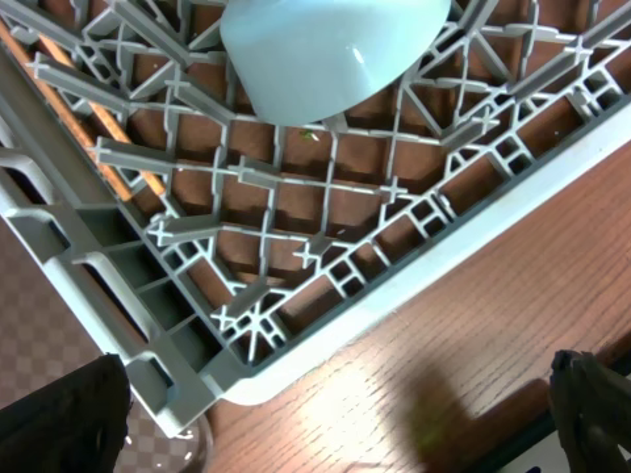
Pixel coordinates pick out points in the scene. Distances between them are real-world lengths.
<question>Find the distance between pixel (364, 421) and pixel (125, 379).</question>
<answer>Measured in 3D, the distance from pixel (364, 421) to pixel (125, 379) is 24.4 centimeters.</answer>
<question>which is deeper pixel (310, 305) or pixel (125, 379)</question>
<answer>Of pixel (310, 305) and pixel (125, 379), the more distant from the viewpoint is pixel (310, 305).</answer>
<question>What's the camera's distance to pixel (416, 153)?</question>
<answer>Seen from the camera, pixel (416, 153) lies at a depth of 28.3 centimeters.</answer>
<question>Taking 10 centimeters as the threshold, is pixel (51, 239) beyond it from the camera?</question>
<answer>Yes.</answer>
<question>How much distance separates the camera from pixel (552, 167)?</question>
<answer>Looking through the camera, pixel (552, 167) is about 25.2 centimeters away.</answer>
